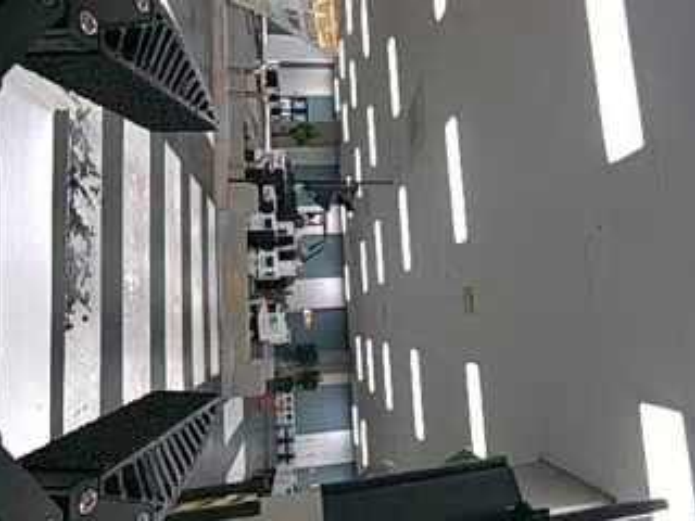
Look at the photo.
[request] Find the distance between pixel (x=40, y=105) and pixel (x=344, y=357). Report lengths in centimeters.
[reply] 1120.2
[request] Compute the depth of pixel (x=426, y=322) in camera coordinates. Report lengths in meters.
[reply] 6.050
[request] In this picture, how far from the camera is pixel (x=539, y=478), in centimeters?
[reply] 278.3
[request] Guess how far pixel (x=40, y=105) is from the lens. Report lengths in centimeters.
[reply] 77.5
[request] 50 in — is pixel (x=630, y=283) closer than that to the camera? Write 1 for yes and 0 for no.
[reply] 0
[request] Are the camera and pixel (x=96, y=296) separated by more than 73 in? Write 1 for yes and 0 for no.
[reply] 1
